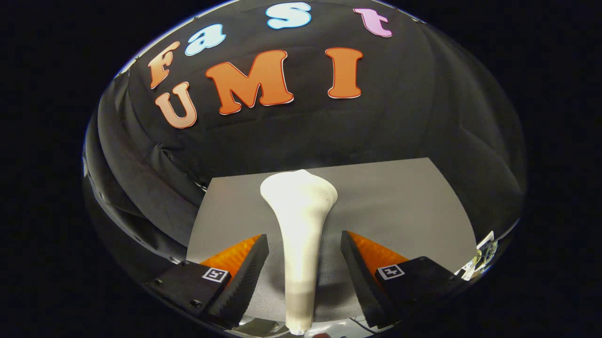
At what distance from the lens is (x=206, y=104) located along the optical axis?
0.578 m

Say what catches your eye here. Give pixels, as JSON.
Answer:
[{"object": "white garment steamer", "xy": [299, 220]}, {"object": "black booth cloth", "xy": [301, 136]}, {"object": "grey table", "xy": [400, 202]}]

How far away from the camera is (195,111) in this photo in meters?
0.587
